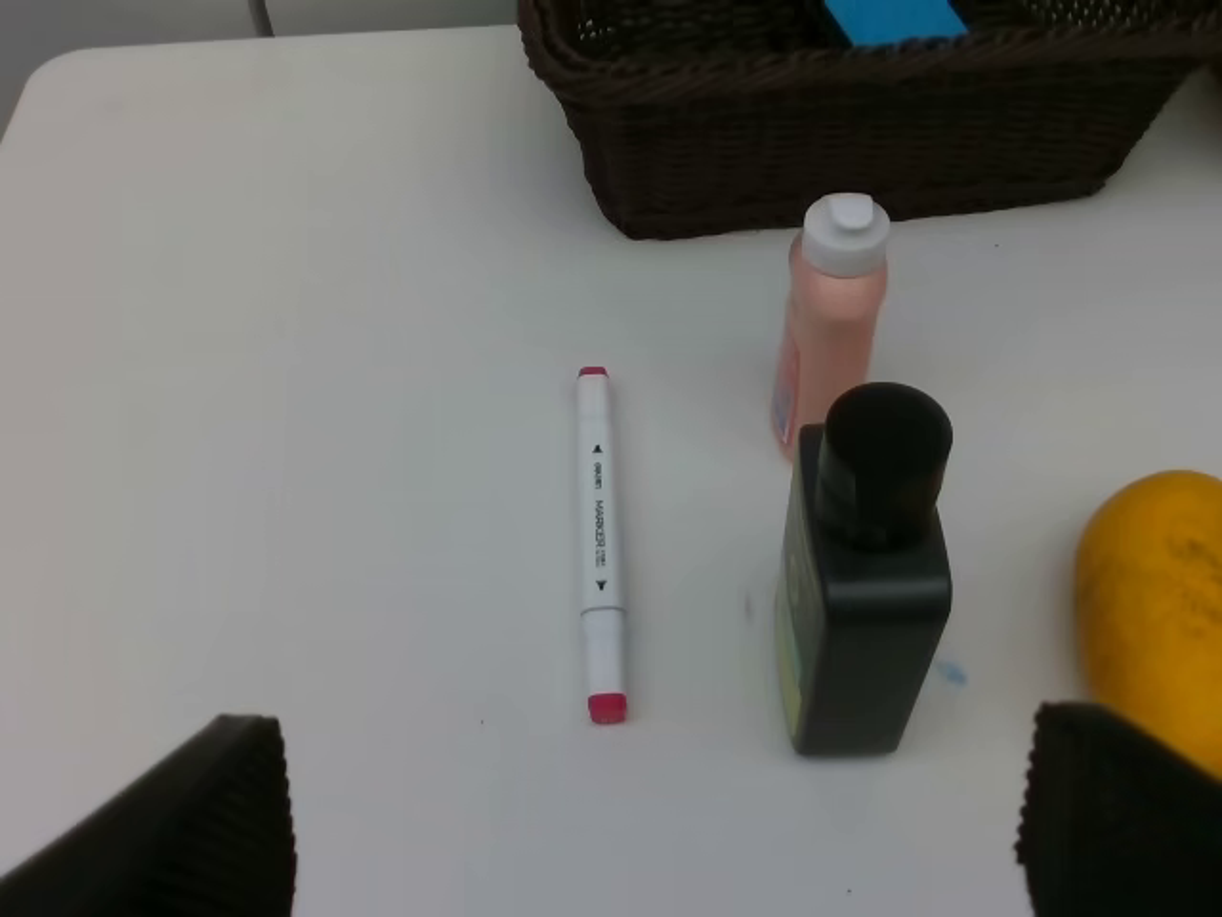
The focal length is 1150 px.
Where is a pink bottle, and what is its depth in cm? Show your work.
Position in the image: (831, 316)
Opposite edges: (785, 318), (872, 328)
Apparent size = √((872 - 785)² + (328 - 318)²) = 88 px
Real size ≈ 3.1 cm
Distance from the camera = focal length · real size / apparent size = 1150 · 3.1 / 88 = 40.5 cm
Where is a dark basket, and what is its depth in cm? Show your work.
Position in the image: (860, 134)
Opposite edges: (568, 120), (1154, 120)
Apparent size = 1154 - 568 = 586 px
Real size ≈ 24.9 cm
Distance from the camera = focal length · real size / apparent size = 1150 · 24.9 / 586 = 48.9 cm
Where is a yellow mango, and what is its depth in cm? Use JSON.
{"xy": [1158, 581], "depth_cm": 35.6}
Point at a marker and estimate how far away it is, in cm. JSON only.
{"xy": [596, 547], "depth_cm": 41.4}
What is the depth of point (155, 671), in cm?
40.5
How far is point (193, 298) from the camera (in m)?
0.514
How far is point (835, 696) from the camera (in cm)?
33.8
